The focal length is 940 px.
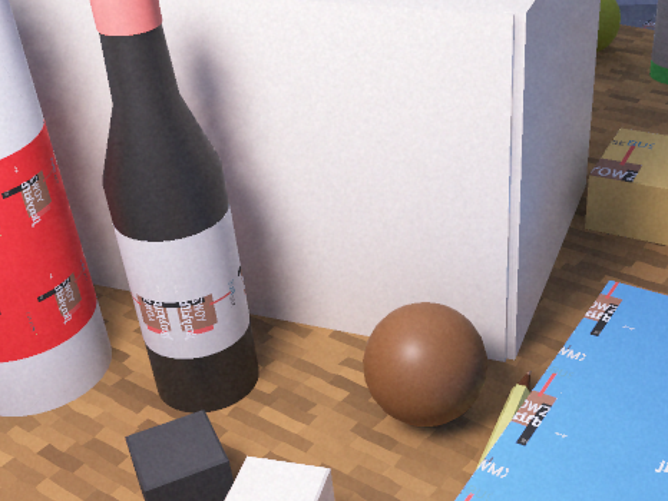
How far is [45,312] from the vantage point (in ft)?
1.703

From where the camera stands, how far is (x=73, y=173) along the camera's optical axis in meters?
0.604

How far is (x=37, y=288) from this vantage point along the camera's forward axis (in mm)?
511

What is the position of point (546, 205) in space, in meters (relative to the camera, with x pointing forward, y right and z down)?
(0.565, 0.129, -0.027)

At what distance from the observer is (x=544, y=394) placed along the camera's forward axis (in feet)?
1.442

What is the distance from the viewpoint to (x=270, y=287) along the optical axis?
58.9 centimetres

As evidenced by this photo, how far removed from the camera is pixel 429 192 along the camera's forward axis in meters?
0.504

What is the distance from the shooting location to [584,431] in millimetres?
416

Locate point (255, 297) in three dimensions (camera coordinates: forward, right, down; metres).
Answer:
(0.599, -0.049, 0.030)

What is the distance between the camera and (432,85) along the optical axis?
47.0 cm

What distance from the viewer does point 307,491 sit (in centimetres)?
42.0
